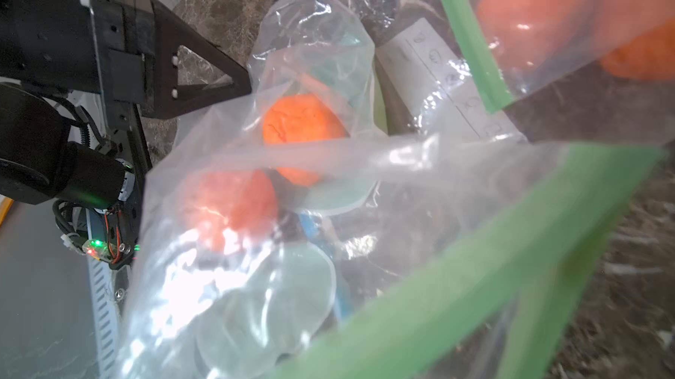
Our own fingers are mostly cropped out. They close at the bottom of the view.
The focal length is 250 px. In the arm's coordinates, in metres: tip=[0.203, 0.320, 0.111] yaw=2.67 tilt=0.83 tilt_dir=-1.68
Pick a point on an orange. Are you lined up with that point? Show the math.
Orange: pixel (299, 120)
Spot straight below the gripper: (368, 336)
Gap right in the image ≈ -0.033 m
Gap up in the image ≈ 0.144 m
Image right, in the arm's axes = (cos(yaw), sin(yaw)) = (cos(2.67), sin(2.67)) = (-0.891, 0.454)
Image up, in the arm's axes = (-sin(yaw), cos(yaw)) = (-0.454, -0.891)
Move = gap right × image right + gap up × image up = -0.033 × (-0.891, 0.454) + 0.144 × (-0.454, -0.891) = (-0.036, -0.143) m
Target = tip + move = (0.203, 0.320) + (-0.036, -0.143) = (0.167, 0.177) m
Length of the move = √((-0.036)² + (-0.143)²) = 0.147 m
Lined up (within 0.02 m)? 0.147 ≥ 0.02, so no
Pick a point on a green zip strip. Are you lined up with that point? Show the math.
Green zip strip: pixel (494, 90)
Spot straight below the gripper: (368, 336)
Gap right in the image ≈ 0.087 m
Gap up in the image ≈ 0.126 m
Image right, in the arm's axes = (cos(yaw), sin(yaw)) = (cos(2.67), sin(2.67)) = (-0.891, 0.454)
Image up, in the arm's axes = (-sin(yaw), cos(yaw)) = (-0.454, -0.891)
Move = gap right × image right + gap up × image up = 0.087 × (-0.891, 0.454) + 0.126 × (-0.454, -0.891) = (-0.135, -0.073) m
Target = tip + move = (0.203, 0.320) + (-0.135, -0.073) = (0.068, 0.247) m
Length of the move = √((-0.135)² + (-0.073)²) = 0.153 m
Lined up (within 0.02 m)? 0.153 ≥ 0.02, so no
